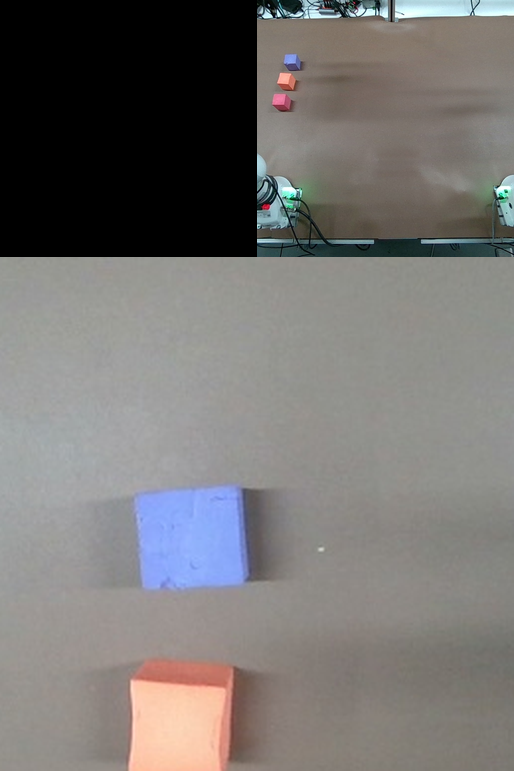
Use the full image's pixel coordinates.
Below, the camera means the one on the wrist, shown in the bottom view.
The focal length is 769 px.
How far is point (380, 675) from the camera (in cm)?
51.4
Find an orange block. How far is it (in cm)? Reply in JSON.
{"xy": [181, 724], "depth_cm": 47.5}
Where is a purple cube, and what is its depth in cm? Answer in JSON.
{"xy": [188, 538], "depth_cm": 45.7}
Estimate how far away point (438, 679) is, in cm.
51.0
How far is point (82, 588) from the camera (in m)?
0.53
